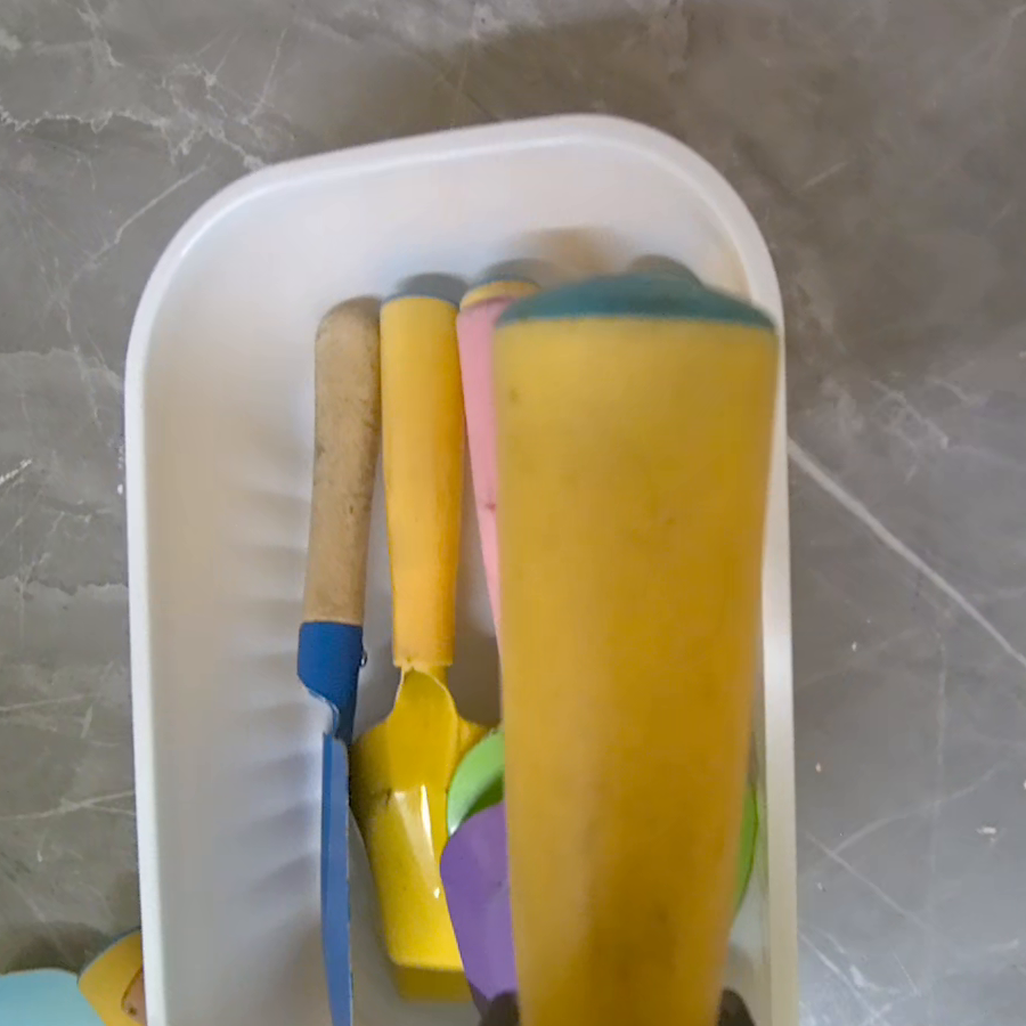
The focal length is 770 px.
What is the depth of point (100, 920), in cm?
28.4
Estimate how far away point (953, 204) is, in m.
0.215
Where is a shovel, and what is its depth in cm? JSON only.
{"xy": [407, 754], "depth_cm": 22.2}
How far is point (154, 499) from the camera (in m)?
0.197
